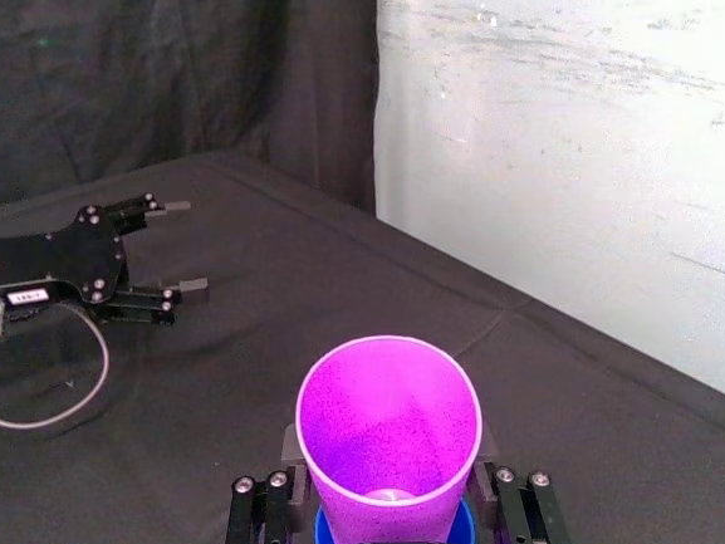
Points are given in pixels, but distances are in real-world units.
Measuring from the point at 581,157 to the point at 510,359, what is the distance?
1.250 ft

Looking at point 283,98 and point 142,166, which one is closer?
point 142,166

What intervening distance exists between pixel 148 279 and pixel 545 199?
0.540 meters

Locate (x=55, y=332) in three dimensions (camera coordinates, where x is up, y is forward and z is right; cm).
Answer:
(-5.4, 43.0, -27.2)

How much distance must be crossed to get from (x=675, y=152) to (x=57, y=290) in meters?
0.620

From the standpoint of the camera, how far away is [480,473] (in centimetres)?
15.7

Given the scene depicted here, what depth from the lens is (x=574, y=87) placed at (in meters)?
0.628

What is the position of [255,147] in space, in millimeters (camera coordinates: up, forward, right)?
(214, 856, -184)

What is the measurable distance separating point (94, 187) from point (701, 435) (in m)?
0.750

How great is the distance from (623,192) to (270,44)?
0.554 metres

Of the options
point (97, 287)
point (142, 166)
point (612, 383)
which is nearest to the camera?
point (97, 287)

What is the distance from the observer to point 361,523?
0.146 meters

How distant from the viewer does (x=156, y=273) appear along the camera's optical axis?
20.10 inches

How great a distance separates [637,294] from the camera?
2.158ft

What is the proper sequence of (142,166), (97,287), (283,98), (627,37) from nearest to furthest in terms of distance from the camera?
(97,287) < (627,37) < (142,166) < (283,98)

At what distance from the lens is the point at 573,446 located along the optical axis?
32.2cm

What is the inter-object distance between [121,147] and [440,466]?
0.718 meters

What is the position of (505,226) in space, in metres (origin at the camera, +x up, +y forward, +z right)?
(0.072, 0.796, 0.228)

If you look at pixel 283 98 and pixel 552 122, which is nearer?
pixel 552 122

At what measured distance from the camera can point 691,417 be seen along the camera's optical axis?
1.109ft

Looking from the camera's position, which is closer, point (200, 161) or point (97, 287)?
point (97, 287)

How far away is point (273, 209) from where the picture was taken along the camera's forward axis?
24.79 inches

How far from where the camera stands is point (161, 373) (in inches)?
15.23
